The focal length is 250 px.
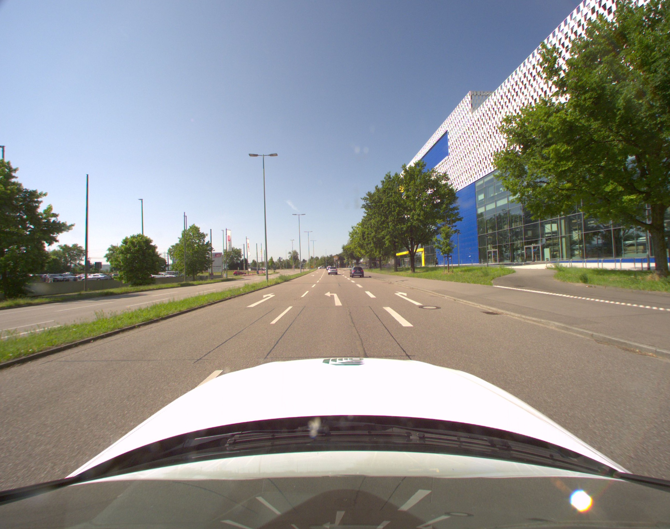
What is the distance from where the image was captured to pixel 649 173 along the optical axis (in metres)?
10.5

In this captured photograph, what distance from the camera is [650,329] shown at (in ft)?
16.5

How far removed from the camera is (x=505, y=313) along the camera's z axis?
25.5 ft

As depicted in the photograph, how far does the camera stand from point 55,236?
2168 centimetres

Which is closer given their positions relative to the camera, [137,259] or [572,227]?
[137,259]

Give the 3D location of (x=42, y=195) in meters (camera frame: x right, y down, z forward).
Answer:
(-23.94, -5.38, 20.22)

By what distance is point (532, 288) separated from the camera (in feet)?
38.6

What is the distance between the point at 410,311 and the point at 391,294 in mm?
5071

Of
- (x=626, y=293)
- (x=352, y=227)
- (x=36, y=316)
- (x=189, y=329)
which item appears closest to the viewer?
(x=189, y=329)

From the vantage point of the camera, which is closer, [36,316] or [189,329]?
[189,329]

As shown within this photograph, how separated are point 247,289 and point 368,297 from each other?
25.9 feet

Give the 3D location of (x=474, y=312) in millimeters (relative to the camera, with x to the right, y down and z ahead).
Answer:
(4235, 1536, 7861)

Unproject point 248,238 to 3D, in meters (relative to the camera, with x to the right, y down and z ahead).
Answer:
(-26.99, -7.12, 74.04)

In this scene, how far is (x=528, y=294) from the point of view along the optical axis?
10265 millimetres

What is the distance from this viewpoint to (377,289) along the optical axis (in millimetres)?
15919

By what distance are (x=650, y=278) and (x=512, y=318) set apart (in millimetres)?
9707

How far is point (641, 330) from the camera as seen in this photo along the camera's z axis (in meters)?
4.99

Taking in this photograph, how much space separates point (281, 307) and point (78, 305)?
43.7 ft

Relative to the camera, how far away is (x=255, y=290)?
16037mm

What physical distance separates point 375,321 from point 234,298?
27.0 feet

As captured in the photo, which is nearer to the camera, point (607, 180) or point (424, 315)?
point (424, 315)

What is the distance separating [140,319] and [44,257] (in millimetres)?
21217

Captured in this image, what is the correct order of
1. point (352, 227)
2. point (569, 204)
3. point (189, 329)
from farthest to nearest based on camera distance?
point (352, 227)
point (569, 204)
point (189, 329)
